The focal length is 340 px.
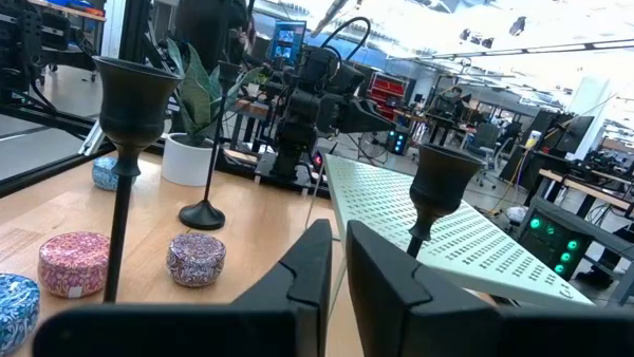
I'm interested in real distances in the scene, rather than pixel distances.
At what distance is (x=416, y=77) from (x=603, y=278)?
354.8 centimetres

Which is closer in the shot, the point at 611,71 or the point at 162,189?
the point at 162,189

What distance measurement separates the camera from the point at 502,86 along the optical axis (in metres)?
5.055

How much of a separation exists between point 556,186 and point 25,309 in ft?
13.745

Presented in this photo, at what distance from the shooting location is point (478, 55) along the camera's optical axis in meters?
4.967

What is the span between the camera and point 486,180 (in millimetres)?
5778

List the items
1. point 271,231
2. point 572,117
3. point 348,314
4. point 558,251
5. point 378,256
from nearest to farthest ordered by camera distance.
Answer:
point 378,256, point 348,314, point 271,231, point 558,251, point 572,117

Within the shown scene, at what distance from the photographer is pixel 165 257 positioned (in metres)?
0.405

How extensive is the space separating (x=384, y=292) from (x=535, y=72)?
5.835m

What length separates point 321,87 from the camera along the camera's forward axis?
0.665 meters

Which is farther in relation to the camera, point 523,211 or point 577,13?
point 577,13

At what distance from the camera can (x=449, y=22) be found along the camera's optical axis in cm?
494.2

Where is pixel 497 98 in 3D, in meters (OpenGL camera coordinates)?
(2.707, 1.202, -5.193)

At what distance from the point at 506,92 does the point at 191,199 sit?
18.404 feet

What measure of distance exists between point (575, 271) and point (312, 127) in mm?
3566

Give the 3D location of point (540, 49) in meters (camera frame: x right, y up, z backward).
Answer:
(2.984, 1.731, -4.605)

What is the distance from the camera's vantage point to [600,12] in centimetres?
418.7

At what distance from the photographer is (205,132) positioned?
2.068 ft

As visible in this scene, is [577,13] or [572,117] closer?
[572,117]

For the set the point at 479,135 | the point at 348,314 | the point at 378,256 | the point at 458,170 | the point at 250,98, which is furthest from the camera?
the point at 479,135

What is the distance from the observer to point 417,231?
17.1 cm

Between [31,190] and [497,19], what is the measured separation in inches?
221.07

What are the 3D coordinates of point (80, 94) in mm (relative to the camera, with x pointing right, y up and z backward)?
(-2824, 1003, -3984)
